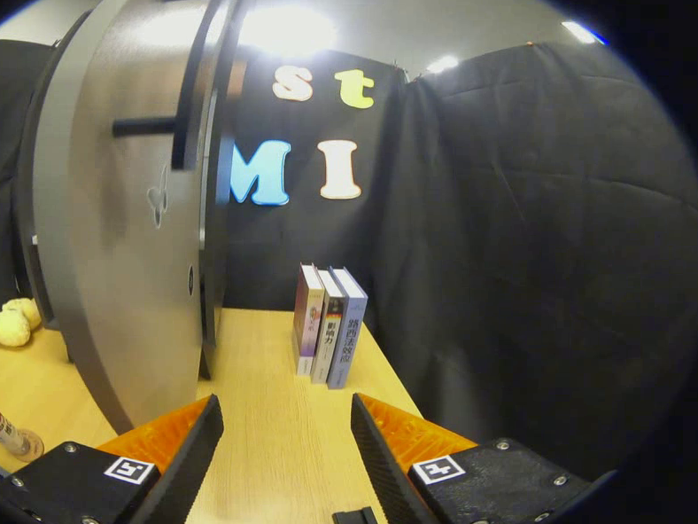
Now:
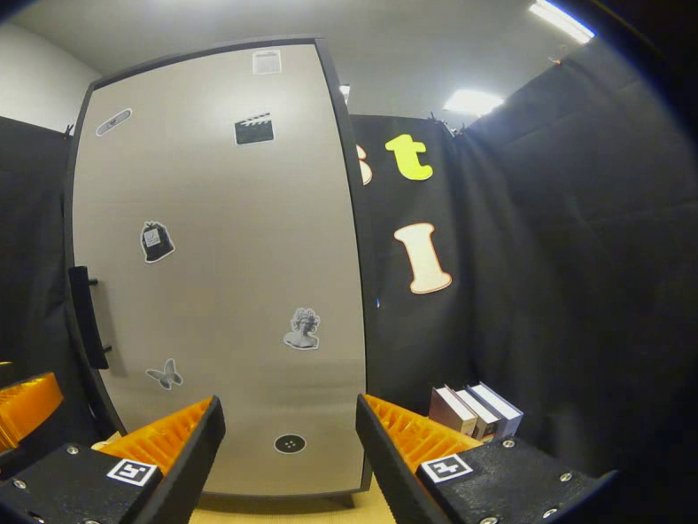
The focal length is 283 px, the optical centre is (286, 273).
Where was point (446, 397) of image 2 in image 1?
[307, 272]
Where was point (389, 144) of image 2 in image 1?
[338, 75]
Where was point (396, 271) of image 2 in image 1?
[310, 175]
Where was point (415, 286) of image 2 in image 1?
[325, 191]
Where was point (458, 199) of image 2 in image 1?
[390, 129]
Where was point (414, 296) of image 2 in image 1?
[323, 199]
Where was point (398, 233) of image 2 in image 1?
[321, 144]
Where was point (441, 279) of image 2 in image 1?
[351, 190]
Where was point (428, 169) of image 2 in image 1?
[369, 101]
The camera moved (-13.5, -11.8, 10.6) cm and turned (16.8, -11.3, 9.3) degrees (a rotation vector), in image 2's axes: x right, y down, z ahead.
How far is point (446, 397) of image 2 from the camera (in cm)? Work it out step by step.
Match in image 1: (307, 272)
Lens distortion: too large to triangulate
Depth ≈ 41.1 cm
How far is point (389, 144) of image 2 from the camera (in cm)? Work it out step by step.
Match in image 1: (338, 75)
Lens distortion: too large to triangulate
Depth ≈ 101.9 cm
